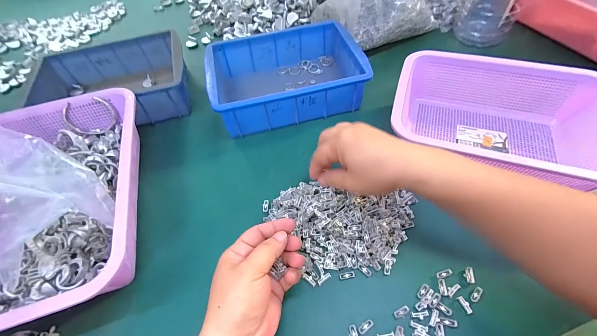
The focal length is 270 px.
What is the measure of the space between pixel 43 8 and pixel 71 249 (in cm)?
78.1

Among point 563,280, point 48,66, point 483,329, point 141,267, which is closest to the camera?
point 563,280

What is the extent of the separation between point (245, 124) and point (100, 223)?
0.743 feet

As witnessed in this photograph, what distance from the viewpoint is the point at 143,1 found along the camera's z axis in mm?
717

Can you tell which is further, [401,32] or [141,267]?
[401,32]

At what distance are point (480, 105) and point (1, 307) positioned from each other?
26.84 inches

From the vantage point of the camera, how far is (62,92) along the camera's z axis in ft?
1.633

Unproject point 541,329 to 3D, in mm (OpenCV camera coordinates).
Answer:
(237, 157, 265)

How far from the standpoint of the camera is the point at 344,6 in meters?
0.490

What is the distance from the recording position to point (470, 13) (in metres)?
0.525

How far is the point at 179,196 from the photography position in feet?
1.267

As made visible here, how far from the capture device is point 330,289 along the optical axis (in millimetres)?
299

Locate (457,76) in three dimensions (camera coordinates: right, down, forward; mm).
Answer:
(250, -144, 428)

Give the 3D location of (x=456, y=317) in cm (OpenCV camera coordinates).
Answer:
(16.0, 15.1, 27.6)

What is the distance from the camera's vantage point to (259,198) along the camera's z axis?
0.374 m

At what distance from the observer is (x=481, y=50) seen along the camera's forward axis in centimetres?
53.6

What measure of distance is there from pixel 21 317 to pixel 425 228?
39.9cm

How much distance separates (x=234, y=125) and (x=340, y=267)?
25.4 cm

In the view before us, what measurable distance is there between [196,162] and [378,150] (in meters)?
0.288

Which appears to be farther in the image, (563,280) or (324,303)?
(324,303)

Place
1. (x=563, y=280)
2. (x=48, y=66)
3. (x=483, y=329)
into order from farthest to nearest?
(x=48, y=66)
(x=483, y=329)
(x=563, y=280)

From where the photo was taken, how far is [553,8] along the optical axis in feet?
1.625

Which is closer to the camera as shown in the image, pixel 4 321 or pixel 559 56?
pixel 4 321
